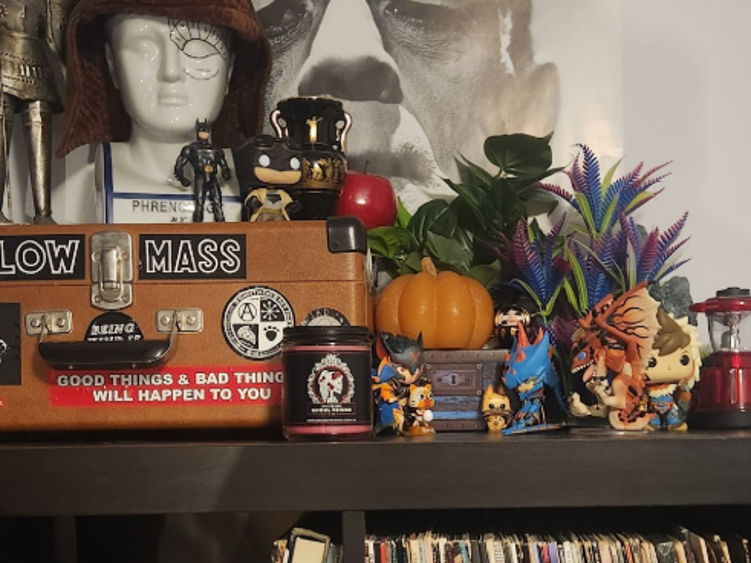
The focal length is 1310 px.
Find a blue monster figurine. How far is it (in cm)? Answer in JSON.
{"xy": [531, 380], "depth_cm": 108.1}
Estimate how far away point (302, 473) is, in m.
0.928
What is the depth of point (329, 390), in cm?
96.6
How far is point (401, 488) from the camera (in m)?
0.930
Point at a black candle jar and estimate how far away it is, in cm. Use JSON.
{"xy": [328, 383], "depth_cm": 96.7}
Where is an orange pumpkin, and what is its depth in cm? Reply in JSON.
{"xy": [436, 309], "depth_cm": 112.3}
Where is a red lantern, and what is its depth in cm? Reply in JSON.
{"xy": [733, 364], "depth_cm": 107.6}
